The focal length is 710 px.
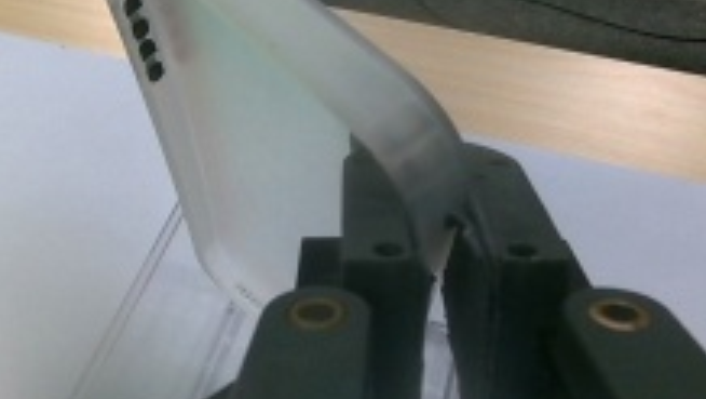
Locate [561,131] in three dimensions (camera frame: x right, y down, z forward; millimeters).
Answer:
(112, -37, 375)

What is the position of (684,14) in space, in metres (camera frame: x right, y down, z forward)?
(0.710, -0.395, 1.470)

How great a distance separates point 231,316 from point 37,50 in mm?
211

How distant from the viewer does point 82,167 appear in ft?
1.114

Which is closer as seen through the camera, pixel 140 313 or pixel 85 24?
pixel 140 313

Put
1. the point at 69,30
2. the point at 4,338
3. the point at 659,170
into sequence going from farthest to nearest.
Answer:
the point at 69,30
the point at 659,170
the point at 4,338

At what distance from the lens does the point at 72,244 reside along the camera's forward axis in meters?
0.312

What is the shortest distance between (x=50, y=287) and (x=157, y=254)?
4.5 centimetres

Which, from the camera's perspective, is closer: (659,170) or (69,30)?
(659,170)

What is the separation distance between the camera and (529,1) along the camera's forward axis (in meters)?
1.509

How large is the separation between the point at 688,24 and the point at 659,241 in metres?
1.344

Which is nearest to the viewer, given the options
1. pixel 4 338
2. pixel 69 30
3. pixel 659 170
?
pixel 4 338

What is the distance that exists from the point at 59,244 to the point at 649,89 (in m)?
0.318

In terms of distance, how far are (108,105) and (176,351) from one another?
14.9cm

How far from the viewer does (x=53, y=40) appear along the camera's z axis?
0.436 metres

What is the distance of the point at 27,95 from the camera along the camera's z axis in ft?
1.217

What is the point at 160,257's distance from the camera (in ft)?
1.002

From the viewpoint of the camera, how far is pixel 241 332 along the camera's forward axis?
28.4 centimetres

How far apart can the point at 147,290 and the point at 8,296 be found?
58mm

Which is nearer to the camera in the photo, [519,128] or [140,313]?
[140,313]

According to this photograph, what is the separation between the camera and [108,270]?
0.304m

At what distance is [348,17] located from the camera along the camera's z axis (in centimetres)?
44.4

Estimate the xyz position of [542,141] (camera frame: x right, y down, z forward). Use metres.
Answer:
(0.101, -0.031, 0.371)
